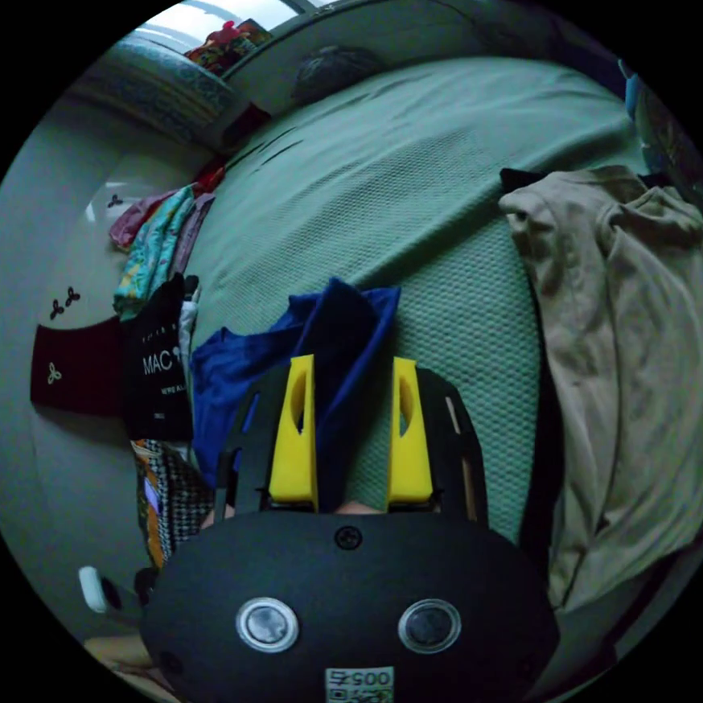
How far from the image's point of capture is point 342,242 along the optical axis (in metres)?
0.286

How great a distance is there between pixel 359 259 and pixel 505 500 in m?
0.294

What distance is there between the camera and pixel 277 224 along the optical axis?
375mm

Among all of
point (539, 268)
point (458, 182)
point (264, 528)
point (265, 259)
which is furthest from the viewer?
point (265, 259)

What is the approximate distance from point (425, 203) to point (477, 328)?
0.174m

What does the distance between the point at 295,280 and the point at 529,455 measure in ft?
1.125

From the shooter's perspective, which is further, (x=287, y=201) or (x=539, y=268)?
(x=287, y=201)

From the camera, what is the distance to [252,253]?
0.388 metres

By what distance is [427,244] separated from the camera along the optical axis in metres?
0.208

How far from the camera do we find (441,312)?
0.199 metres

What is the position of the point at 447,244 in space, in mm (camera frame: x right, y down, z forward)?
(97, -110, 204)

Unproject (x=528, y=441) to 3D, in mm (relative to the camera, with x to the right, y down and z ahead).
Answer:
(143, 70, 137)

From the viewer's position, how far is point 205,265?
0.533 m

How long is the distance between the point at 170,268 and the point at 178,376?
0.502 m

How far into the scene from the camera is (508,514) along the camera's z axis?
0.127 meters

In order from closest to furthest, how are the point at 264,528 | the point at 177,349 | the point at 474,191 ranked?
1. the point at 264,528
2. the point at 474,191
3. the point at 177,349

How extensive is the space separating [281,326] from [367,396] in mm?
149

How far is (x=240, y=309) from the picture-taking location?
14.55 inches

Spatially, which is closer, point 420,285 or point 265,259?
point 420,285

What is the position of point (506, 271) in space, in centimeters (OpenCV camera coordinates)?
(14.0, -7.6, 17.0)

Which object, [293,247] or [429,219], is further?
[293,247]

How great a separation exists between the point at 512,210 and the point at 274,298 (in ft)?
1.030

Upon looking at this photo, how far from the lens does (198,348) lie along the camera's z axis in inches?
15.31
